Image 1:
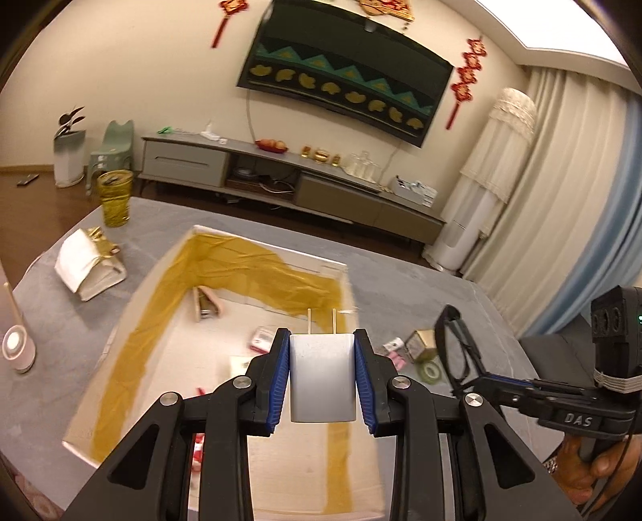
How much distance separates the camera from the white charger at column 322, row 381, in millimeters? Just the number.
102
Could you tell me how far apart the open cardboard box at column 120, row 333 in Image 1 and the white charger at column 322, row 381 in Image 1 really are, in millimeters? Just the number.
184
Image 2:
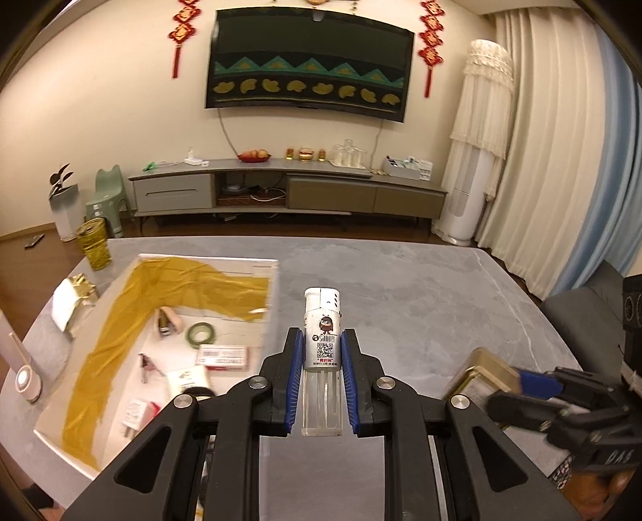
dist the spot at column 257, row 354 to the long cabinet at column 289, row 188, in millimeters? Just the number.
1304
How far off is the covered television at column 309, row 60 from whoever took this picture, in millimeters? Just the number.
1175
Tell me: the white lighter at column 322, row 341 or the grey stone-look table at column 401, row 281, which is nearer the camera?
white lighter
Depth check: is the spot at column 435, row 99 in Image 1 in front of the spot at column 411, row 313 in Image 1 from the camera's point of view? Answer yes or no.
No
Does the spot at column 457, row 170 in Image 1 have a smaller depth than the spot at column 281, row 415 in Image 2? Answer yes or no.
No
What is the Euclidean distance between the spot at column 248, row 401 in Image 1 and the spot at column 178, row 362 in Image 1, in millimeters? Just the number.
254
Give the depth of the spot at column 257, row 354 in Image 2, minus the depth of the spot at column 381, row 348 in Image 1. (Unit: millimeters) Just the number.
-75
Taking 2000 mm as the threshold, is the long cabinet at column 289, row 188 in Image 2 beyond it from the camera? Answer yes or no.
No
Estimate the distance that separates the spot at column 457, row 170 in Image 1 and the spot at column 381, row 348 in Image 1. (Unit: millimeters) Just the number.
2122
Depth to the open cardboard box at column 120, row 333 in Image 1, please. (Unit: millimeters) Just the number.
159
